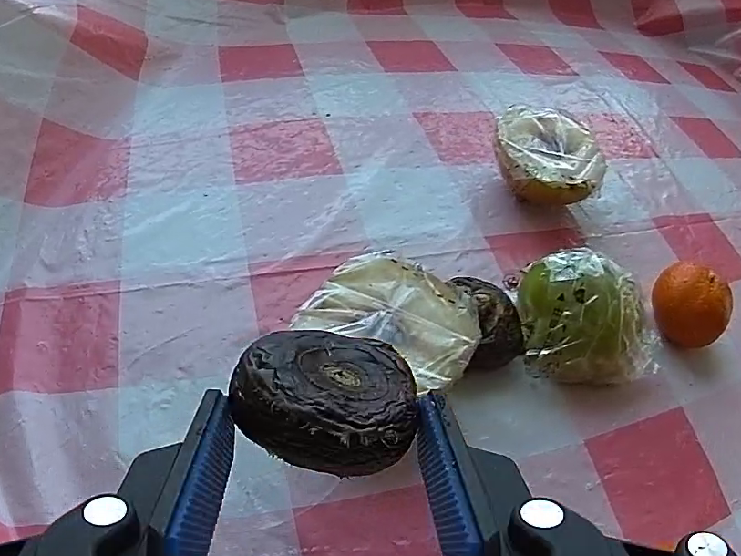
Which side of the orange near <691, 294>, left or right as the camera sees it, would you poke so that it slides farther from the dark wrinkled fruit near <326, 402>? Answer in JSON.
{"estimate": "left"}
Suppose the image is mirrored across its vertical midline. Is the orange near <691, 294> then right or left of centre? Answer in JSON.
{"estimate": "left"}
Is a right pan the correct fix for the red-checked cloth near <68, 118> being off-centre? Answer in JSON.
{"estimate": "no"}
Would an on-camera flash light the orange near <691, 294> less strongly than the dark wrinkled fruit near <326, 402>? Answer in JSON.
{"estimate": "yes"}
